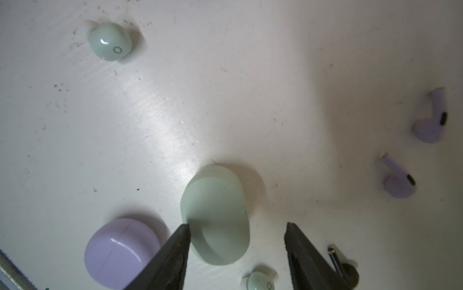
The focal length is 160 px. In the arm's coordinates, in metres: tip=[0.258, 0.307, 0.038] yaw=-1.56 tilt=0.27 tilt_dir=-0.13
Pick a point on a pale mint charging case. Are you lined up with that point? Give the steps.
Pale mint charging case: pixel (215, 215)
Where the gripper would land: (235, 229)
Error right in the image: about -0.012 m
Error up in the image: about 0.009 m
Image right, in the arm's axes = (cos(yaw), sin(yaw)) = (cos(-1.56), sin(-1.56)) = (0.011, -1.000)
Image up, in the arm's axes = (-sin(yaw), cos(yaw)) = (1.000, 0.011)
Move = error right * image right + error up * image up = -0.012 * (0.011, -1.000) + 0.009 * (1.000, 0.011) = (0.009, 0.012) m
Target = tip + move = (0.258, 0.307) + (0.009, 0.012) = (0.267, 0.319) m
Length of the move = sqrt(0.009^2 + 0.012^2) = 0.015 m
Lined up (within 0.02 m)? 0.015 < 0.02, so yes
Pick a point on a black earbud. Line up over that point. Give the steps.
Black earbud: pixel (349, 272)
Where the gripper would land: (235, 229)
Error right in the image: about 0.090 m
Error up in the image: about -0.055 m
Image right, in the arm's axes = (cos(yaw), sin(yaw)) = (cos(-1.56), sin(-1.56)) = (0.011, -1.000)
Image up, in the arm's axes = (-sin(yaw), cos(yaw)) = (1.000, 0.011)
Move = error right * image right + error up * image up = 0.090 * (0.011, -1.000) + (-0.055) * (1.000, 0.011) = (-0.054, -0.091) m
Target = tip + move = (0.258, 0.307) + (-0.054, -0.091) = (0.204, 0.216) m
Length of the move = sqrt((-0.054)^2 + (-0.091)^2) = 0.106 m
Lined up to begin with (within 0.02 m)? 0.106 >= 0.02, so no
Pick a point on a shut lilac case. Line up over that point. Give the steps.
Shut lilac case: pixel (120, 250)
Where the gripper would land: (235, 229)
Error right in the image: about -0.077 m
Error up in the image: about -0.020 m
Image right, in the arm's axes = (cos(yaw), sin(yaw)) = (cos(-1.56), sin(-1.56)) = (0.011, -1.000)
Image up, in the arm's axes = (-sin(yaw), cos(yaw)) = (1.000, 0.011)
Move = error right * image right + error up * image up = -0.077 * (0.011, -1.000) + (-0.020) * (1.000, 0.011) = (-0.021, 0.077) m
Target = tip + move = (0.258, 0.307) + (-0.021, 0.077) = (0.237, 0.384) m
Length of the move = sqrt((-0.021)^2 + 0.077^2) = 0.080 m
Lined up to begin with (within 0.02 m)? 0.080 >= 0.02, so no
